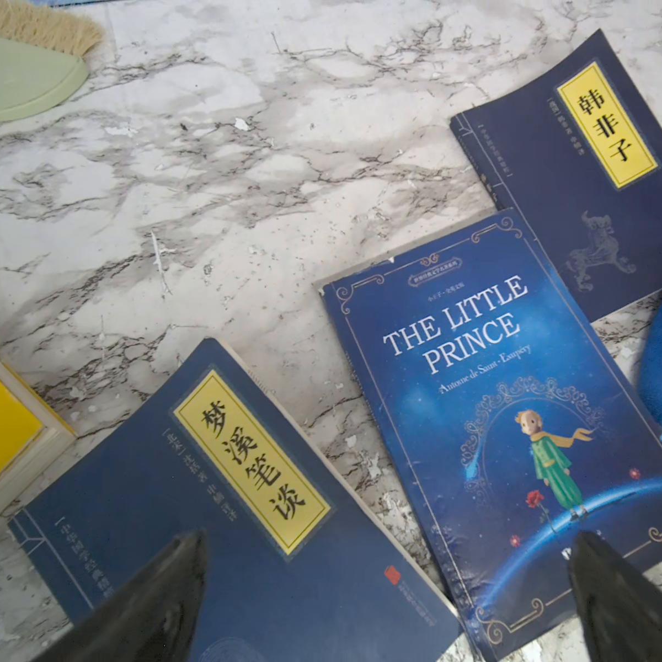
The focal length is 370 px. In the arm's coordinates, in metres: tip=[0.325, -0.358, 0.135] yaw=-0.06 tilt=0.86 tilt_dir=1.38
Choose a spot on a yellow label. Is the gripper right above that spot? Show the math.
Yellow label: at (254, 464)
Where the gripper would land: (351, 521)
Gap right in the picture ≈ -0.048 m
Gap up in the picture ≈ 0.024 m
Picture right, in the arm's axes = (cos(yaw), sin(yaw)) = (cos(-0.06), sin(-0.06)) = (0.998, -0.060)
Picture up, in the arm's axes = (-sin(yaw), cos(yaw)) = (0.060, 0.998)
Move = gap right · picture right + gap up · picture up = -0.048 · (0.998, -0.060) + 0.024 · (0.060, 0.998) = (-0.046, 0.027) m
Target = tip + move = (0.325, -0.358) + (-0.046, 0.027) = (0.279, -0.331) m
Distance to move = √((-0.046)² + 0.027²) = 0.053 m
Lined up (within 0.02 m)? 0.053 ≥ 0.02, so no
